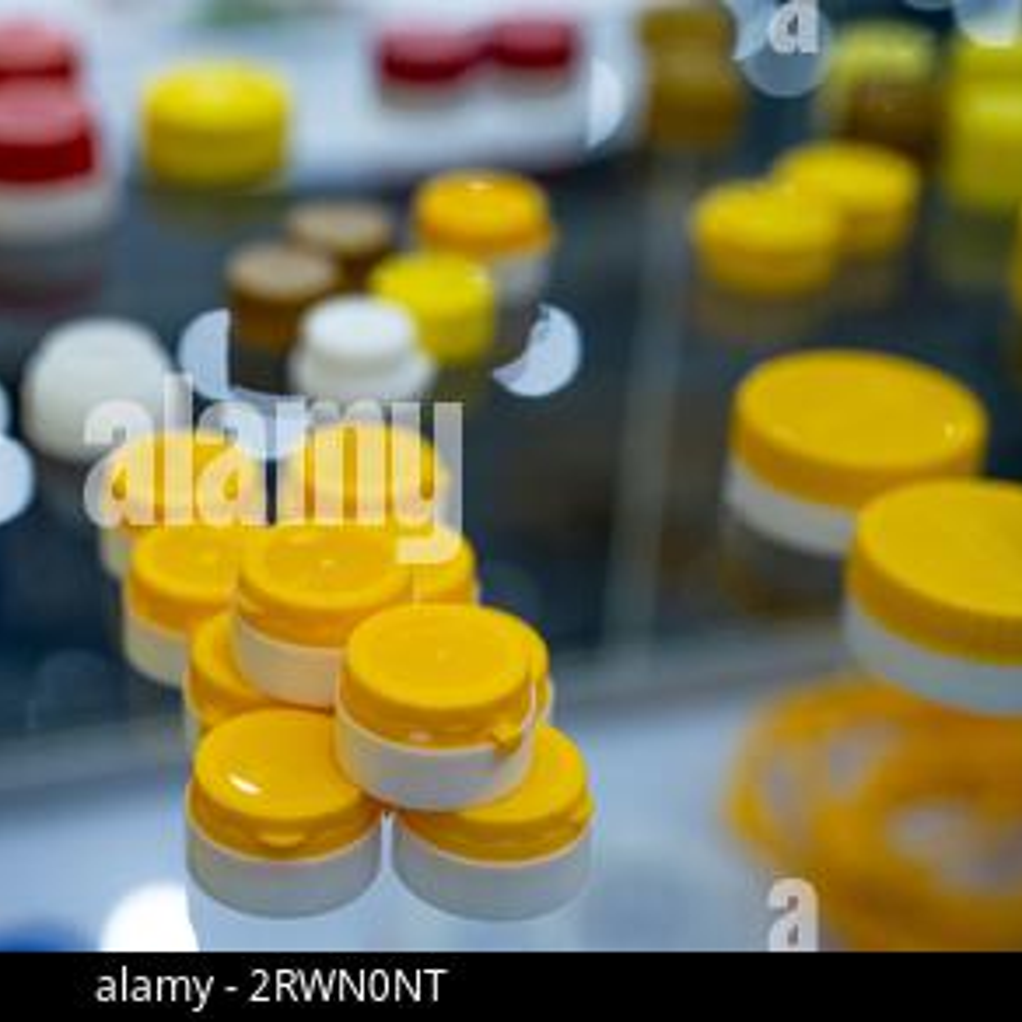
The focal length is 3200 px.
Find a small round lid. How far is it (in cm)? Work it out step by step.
Location: (855, 425)
Edges: (733, 425), (988, 428)
Size in the image = √((988 − 733)² + (428 − 425)²) = 255 px
Actual size ≈ 5.5 cm
Depth = focal length × actual size ÷ size in the image = 3200 × 5.5 ÷ 255 = 69.0 cm
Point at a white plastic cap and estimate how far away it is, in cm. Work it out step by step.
Location: (89, 383)
Edges: (26, 428), (155, 337)
Size in the image = √((155 − 26)² + (428 − 337)²) = 158 px
Actual size ≈ 3.6 cm
Depth = focal length × actual size ÷ size in the image = 3200 × 3.6 ÷ 158 = 72.9 cm
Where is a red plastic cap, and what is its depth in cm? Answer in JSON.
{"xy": [26, 134], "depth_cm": 80.6}
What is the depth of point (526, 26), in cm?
89.5
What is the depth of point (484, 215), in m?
0.786
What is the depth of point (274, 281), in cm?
76.5
